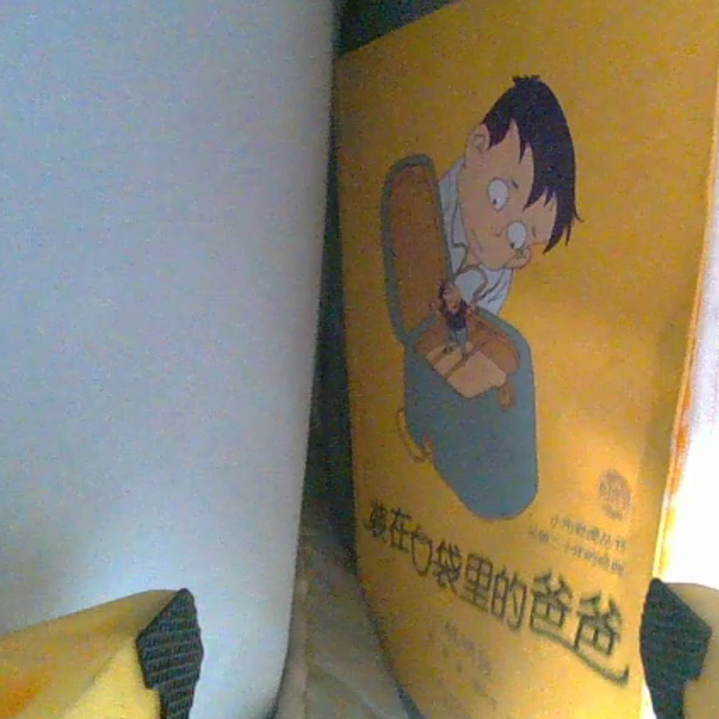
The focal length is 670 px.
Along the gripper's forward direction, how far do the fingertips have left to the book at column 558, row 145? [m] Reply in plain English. Ignoring sideways offset, the book at column 558, row 145 is ahead of the fingertips along the gripper's axis by 0.057 m.
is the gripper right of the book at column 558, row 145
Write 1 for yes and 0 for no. 0
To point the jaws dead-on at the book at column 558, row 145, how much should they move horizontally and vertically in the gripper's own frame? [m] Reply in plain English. The in-plane displacement from the gripper axis to the book at column 558, row 145 amounts to 0.025 m right and 0.056 m up.
